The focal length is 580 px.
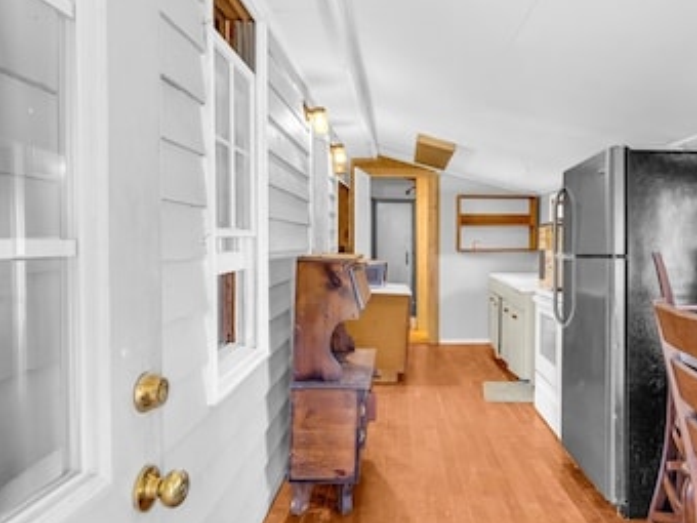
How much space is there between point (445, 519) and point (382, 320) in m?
2.78

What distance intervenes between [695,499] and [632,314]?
1.28 m

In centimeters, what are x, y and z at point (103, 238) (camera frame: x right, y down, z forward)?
(-29, -3, 78)

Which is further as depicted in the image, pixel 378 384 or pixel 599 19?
pixel 378 384

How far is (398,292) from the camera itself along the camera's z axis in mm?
5282

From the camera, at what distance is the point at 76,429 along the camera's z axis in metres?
0.77

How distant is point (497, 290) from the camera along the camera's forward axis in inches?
231

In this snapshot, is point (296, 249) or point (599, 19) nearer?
point (599, 19)

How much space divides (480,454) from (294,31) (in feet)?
8.12

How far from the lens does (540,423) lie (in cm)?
375

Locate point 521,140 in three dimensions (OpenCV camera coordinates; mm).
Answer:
(1389, -968, 4405)

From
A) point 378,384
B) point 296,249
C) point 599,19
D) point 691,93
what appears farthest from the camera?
point 378,384

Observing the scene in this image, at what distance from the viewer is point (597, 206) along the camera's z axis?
2519 millimetres

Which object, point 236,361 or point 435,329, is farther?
point 435,329

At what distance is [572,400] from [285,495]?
153 cm

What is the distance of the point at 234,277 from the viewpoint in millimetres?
2478

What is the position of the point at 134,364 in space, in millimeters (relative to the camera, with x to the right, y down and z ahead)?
(-275, 135, 834)

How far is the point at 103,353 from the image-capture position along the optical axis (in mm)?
775

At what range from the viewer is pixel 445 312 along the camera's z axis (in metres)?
7.05

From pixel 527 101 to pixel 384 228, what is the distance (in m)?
4.74

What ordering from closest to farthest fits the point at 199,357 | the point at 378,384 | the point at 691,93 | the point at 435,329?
the point at 199,357, the point at 691,93, the point at 378,384, the point at 435,329

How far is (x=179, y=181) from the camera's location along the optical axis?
1682 millimetres

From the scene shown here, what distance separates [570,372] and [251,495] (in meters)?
1.69
